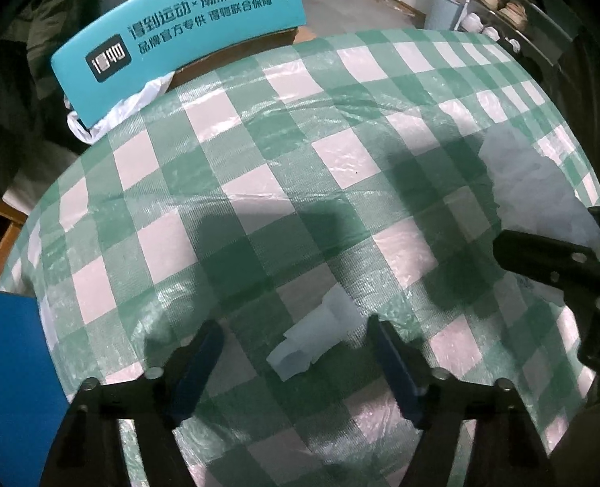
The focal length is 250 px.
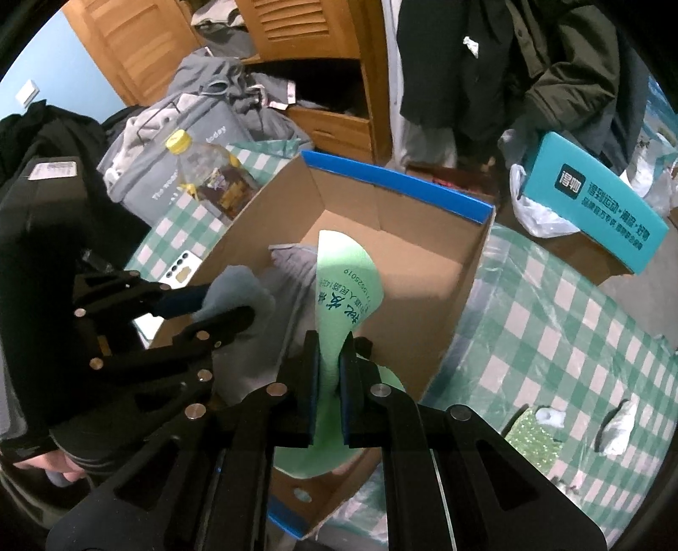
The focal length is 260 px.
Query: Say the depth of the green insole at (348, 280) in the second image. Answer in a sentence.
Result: The distance from the camera to the green insole at (348, 280) in the second image is 0.128 m.
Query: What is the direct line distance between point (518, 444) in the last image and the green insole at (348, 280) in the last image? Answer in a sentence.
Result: A string stretched from point (518, 444) in the last image to the green insole at (348, 280) in the last image would measure 0.270 m.
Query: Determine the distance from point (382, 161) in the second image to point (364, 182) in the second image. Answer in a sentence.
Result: Taking depth into account, point (382, 161) in the second image and point (364, 182) in the second image are 0.644 m apart.
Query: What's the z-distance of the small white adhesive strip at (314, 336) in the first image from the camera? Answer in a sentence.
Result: In camera coordinates, the small white adhesive strip at (314, 336) in the first image has a depth of 0.107 m.
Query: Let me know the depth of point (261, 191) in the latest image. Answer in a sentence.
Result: The distance between the camera and point (261, 191) in the latest image comes out to 0.270 m.
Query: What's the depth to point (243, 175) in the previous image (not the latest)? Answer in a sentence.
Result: Point (243, 175) in the previous image (not the latest) has a depth from the camera of 0.136 m.
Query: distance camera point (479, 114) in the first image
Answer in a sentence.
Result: Point (479, 114) in the first image is at a depth of 0.156 m.
